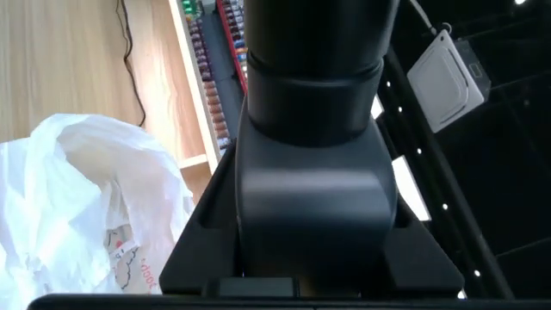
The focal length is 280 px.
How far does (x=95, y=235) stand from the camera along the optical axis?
207 mm

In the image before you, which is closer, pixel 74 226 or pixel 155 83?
pixel 74 226

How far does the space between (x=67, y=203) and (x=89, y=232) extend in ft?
0.106

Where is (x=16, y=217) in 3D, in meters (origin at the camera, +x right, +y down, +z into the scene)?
(-0.203, 0.051, 0.224)

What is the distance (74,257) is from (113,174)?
28.5 centimetres

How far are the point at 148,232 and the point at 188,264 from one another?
459mm

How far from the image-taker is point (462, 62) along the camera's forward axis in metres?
2.743

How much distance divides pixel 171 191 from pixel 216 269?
45.1 centimetres

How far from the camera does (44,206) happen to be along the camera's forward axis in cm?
21.9

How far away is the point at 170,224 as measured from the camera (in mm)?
492

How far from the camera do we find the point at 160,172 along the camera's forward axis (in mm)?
473

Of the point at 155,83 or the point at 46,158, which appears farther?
the point at 155,83

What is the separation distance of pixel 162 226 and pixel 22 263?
27.6 cm

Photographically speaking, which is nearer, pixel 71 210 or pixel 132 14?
pixel 71 210

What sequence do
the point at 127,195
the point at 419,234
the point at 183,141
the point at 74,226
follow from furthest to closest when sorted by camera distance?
the point at 183,141 > the point at 127,195 > the point at 74,226 > the point at 419,234

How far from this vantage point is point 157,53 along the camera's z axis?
81.7 centimetres

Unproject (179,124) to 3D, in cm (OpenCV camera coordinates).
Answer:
(-24.7, -8.0, 75.6)

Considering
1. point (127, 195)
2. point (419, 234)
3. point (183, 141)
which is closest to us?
point (419, 234)

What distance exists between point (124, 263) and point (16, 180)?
0.748ft

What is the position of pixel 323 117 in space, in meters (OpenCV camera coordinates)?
(0.012, -0.008, 0.064)

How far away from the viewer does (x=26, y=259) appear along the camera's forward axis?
21.4 centimetres

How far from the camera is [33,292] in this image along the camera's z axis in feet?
0.708

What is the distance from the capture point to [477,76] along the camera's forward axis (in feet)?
8.922
